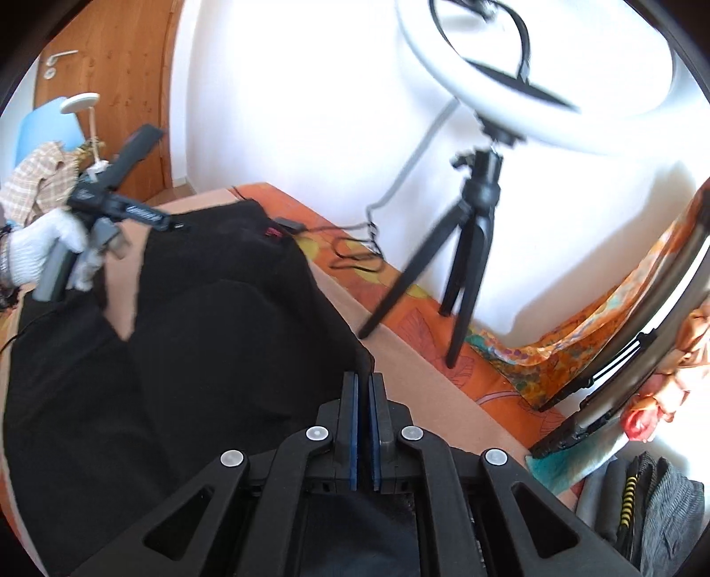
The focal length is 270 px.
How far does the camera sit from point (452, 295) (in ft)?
0.933

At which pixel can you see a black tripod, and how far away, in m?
(470, 222), 0.189 m

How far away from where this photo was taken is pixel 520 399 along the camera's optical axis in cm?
25.0

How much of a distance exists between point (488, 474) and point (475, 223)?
17.7cm

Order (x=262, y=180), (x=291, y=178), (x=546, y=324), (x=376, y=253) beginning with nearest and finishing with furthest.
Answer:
(x=546, y=324) → (x=376, y=253) → (x=291, y=178) → (x=262, y=180)

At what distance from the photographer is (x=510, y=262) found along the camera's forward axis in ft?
0.819

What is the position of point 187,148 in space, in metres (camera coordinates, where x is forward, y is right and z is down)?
(1.139, -0.966, -0.913)

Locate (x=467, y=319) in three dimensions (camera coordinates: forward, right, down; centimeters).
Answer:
(23.6, 10.2, 1.0)

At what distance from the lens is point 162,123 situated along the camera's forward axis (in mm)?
958

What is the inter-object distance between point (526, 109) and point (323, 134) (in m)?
0.351

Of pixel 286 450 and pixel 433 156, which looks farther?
pixel 433 156

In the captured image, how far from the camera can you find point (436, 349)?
28.1 cm

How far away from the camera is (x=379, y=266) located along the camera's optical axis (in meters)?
0.374

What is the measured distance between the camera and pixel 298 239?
0.387 m

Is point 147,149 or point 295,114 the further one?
point 295,114

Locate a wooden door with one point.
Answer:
[120,88]

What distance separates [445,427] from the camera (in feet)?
0.708

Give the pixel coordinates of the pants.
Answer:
(199,354)

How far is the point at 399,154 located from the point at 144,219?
0.298 m

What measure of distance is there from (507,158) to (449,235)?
0.116m
